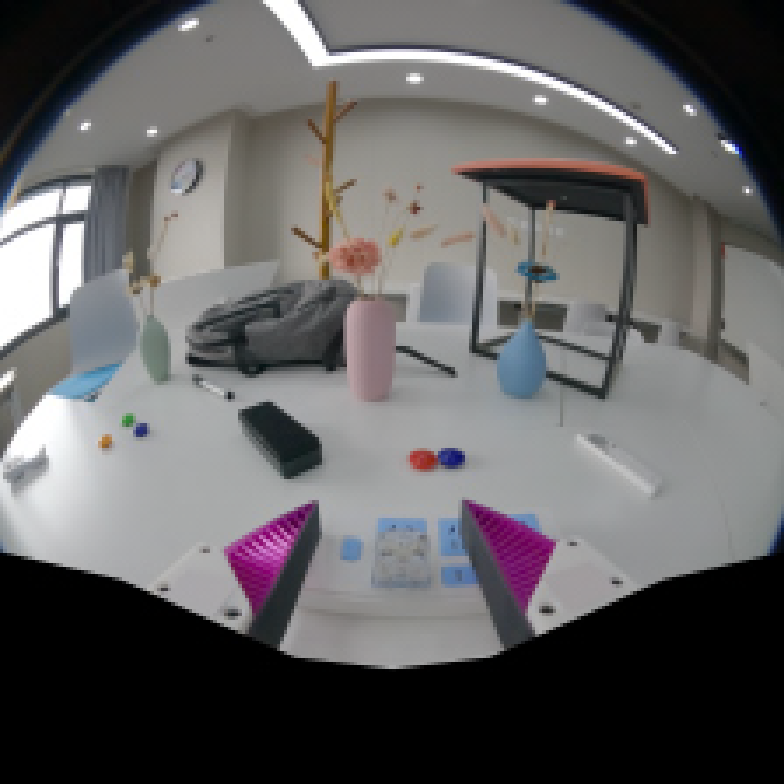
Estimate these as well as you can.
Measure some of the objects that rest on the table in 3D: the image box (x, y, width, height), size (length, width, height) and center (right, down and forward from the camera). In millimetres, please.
clear plastic box: [371, 528, 59, 60], [35, 23, 65], [6, 118, 172] mm

